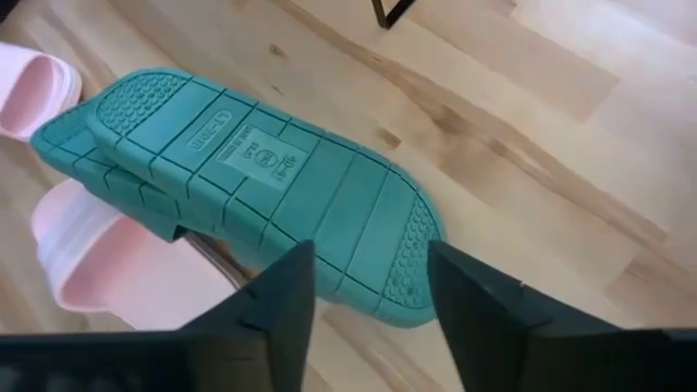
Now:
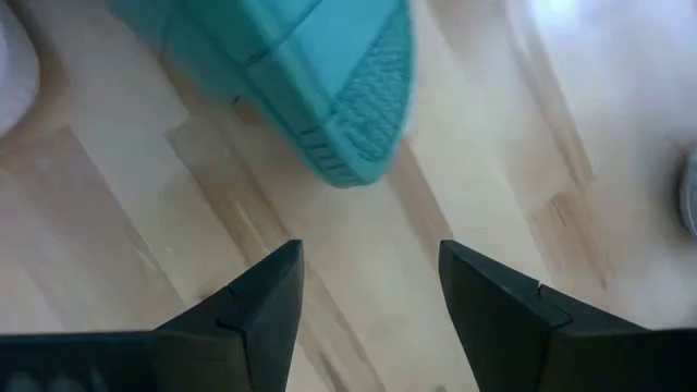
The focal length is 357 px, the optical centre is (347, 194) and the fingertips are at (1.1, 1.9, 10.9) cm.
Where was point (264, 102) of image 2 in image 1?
[348, 303]
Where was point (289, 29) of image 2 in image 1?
[344, 272]
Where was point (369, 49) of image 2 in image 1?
[399, 244]
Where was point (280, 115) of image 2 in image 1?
[358, 307]
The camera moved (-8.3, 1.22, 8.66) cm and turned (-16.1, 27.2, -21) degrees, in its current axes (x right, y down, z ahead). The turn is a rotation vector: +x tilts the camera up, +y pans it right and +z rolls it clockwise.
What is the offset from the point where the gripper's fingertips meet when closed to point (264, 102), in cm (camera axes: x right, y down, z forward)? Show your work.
Match in image 1: (348, 303)
Lens distortion: small
Corrected for the turn = (348, 303) rotated by (16.1, -27.2, 21) degrees = (146, 166)
Shift in x = 146 − 264 = -118 px
Pixels from centre = 146 − 347 = -201 px
Depth = (focal length × move right − pixels from centre × move ahead) / shift = (357 × (-8.3) − (-201) × 8.66) / (-118) = (-2963.1 − (-1740.66)) / (-118) = -1222.44 / (-118) = 10.4 cm
Right of the camera = (x − centre x) × depth / focal length = (264 − 347) × 10.4 / 357 = -2.4 cm
Down from the camera = (y − centre y) × depth / focal length = (102 − 194) × 10.4 / 357 = -2.7 cm
From the fingertips = (right, down, depth) − fingertips = (-2.4, -2.7, 10.4) − (1.1, 1.9, 10.9) = (-3.5, -4.6, -0.5) cm
Is that point where the fingertips would close? no
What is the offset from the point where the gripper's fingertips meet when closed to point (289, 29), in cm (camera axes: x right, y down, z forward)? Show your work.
Match in image 1: (344, 272)
Lens distortion: small
Corrected for the turn = (344, 272) rotated by (16.1, -27.2, 21) degrees = (151, 133)
Shift in x = 151 − 289 = -138 px
Pixels from centre = 151 − 347 = -196 px
Depth = (focal length × move right − pixels from centre × move ahead) / shift = (357 × (-8.3) − (-196) × 8.66) / (-138) = (-2963.1 − (-1697.36)) / (-138) = -1265.74 / (-138) = 9.2 cm
Right of the camera = (x − centre x) × depth / focal length = (289 − 347) × 9.2 / 357 = -1.5 cm
Down from the camera = (y − centre y) × depth / focal length = (29 − 194) × 9.2 / 357 = -4.3 cm
From the fingertips = (right, down, depth) − fingertips = (-1.5, -4.3, 9.2) − (1.1, 1.9, 10.9) = (-2.6, -6.2, -1.7) cm
Is that point where the fingertips would close? no
